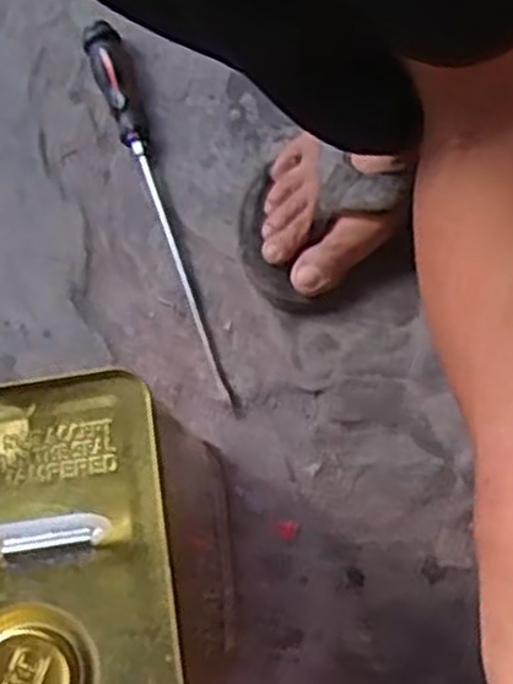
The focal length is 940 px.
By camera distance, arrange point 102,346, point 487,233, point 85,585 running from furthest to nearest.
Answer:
point 102,346
point 85,585
point 487,233

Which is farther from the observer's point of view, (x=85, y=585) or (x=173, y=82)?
(x=173, y=82)

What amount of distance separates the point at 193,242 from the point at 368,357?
158 millimetres

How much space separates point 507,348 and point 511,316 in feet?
0.040

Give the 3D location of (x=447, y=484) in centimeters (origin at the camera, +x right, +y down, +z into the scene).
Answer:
(13.2, 9.9, 64.6)

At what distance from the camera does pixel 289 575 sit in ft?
2.138

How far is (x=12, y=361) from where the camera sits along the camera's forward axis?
2.299 ft

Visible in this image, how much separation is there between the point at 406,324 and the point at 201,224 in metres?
0.173

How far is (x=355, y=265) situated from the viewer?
670 mm

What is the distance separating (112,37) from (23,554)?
44.7 cm

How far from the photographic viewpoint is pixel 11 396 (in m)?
0.440

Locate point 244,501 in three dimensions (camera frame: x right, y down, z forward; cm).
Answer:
(-0.8, 11.3, 66.7)

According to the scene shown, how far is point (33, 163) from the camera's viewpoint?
737mm

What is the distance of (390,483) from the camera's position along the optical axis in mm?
654

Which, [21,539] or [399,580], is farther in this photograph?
[399,580]

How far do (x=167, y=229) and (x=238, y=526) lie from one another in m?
0.223

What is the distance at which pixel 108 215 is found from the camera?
0.721 metres

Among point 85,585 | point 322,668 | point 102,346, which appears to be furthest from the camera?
point 102,346

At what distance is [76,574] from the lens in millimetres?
422

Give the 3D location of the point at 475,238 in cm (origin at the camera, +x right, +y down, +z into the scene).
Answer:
(8.5, -4.0, 36.2)

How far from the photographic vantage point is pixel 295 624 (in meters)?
0.639

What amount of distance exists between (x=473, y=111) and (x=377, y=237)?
301 mm
